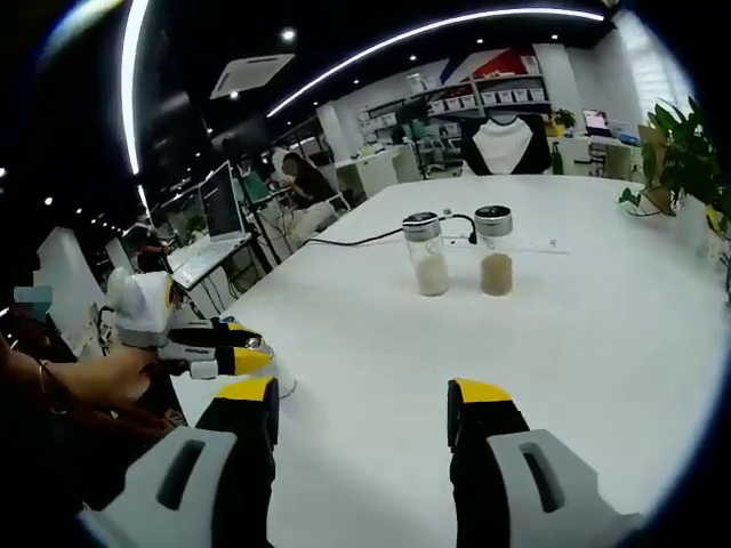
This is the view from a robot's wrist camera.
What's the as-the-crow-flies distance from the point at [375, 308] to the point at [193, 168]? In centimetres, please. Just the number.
523.9

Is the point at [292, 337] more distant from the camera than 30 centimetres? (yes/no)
yes

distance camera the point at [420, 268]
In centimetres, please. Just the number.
35.4

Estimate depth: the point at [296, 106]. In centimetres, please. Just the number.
476.4

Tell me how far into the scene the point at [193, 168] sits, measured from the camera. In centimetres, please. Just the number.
366.2

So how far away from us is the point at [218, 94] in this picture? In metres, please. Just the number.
2.065

